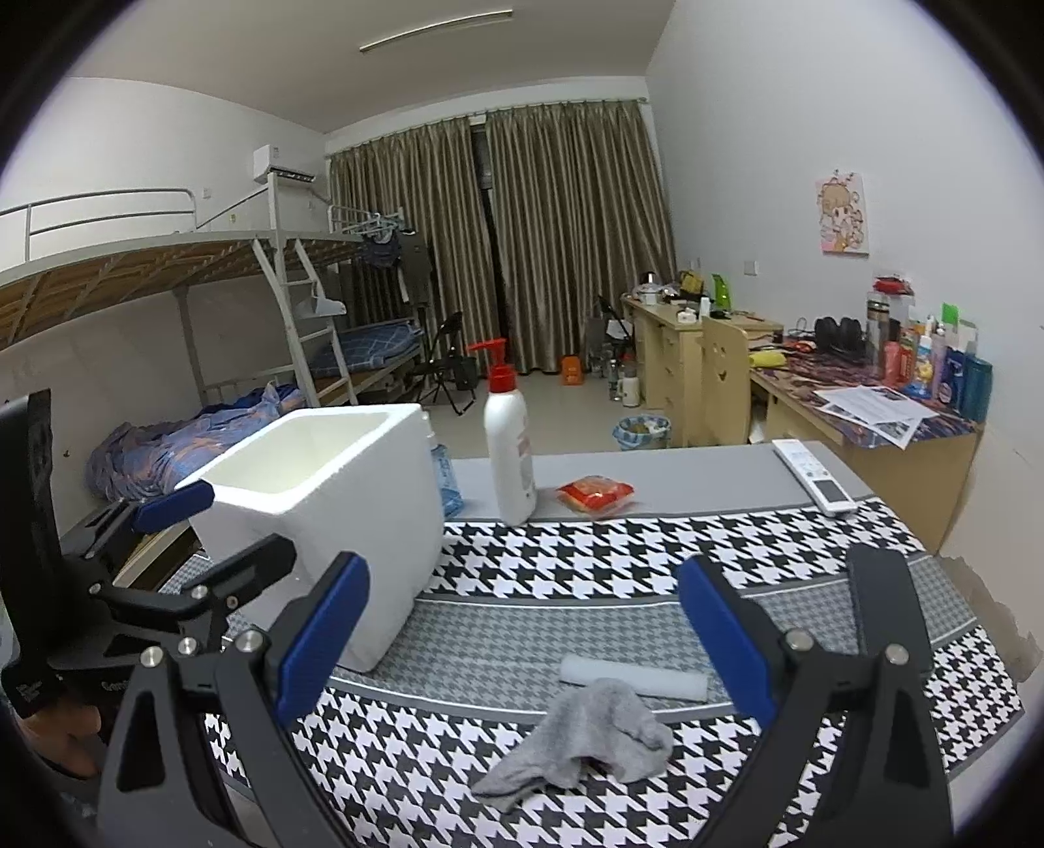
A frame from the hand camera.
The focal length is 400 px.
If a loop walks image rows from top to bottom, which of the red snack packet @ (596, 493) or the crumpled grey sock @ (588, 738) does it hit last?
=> the crumpled grey sock
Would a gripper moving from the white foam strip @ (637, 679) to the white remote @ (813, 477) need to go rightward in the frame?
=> yes
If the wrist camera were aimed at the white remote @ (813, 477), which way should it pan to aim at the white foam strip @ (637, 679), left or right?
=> left
